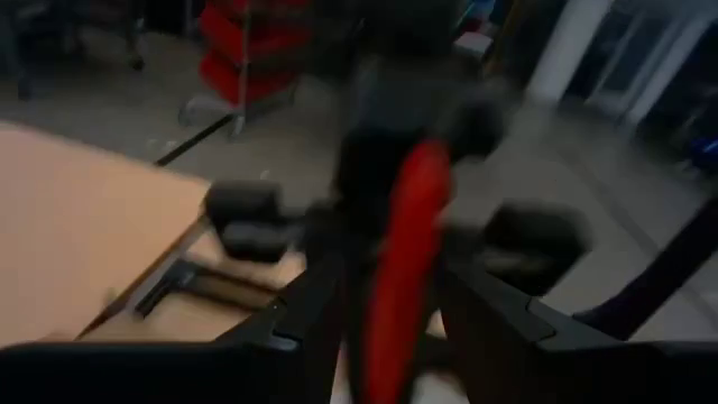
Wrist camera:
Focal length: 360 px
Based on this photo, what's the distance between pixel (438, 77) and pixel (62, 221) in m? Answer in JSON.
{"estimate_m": 0.88}
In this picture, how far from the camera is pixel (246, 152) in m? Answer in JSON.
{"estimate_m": 2.66}
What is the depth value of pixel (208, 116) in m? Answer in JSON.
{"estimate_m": 2.97}
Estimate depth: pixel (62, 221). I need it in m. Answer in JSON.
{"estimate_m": 0.74}
